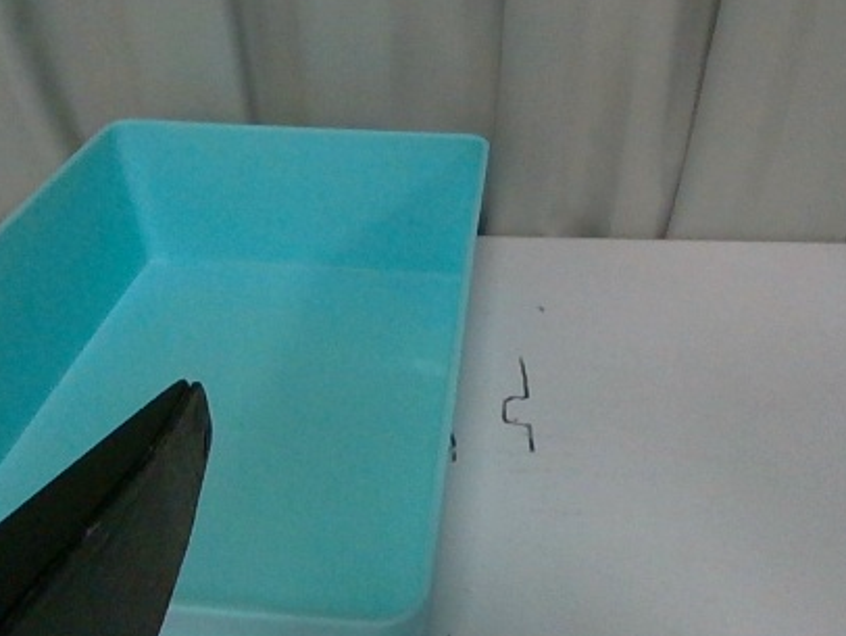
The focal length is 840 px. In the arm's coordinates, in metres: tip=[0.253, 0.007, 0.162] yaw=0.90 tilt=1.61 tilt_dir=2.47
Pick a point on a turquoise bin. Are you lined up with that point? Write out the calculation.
Turquoise bin: pixel (209, 365)
Going straight down, the gripper lands: below the image
Offset right in the image ≈ -0.143 m
Offset up in the image ≈ 0.299 m
Image right, in the arm's axes = (cos(yaw), sin(yaw)) = (cos(0.90), sin(0.90)) = (0.622, 0.783)
Image up, in the arm's axes = (-sin(yaw), cos(yaw)) = (-0.783, 0.622)
Move = offset right × image right + offset up × image up = -0.143 × (0.622, 0.783) + 0.299 × (-0.783, 0.622) = (-0.323, 0.074) m
Goal = tip + move = (0.253, 0.007) + (-0.323, 0.074) = (-0.070, 0.081) m
Length of the move = √((-0.323)² + 0.074²) = 0.331 m
Lined up (within 0.02 m)? 0.331 ≥ 0.02, so no
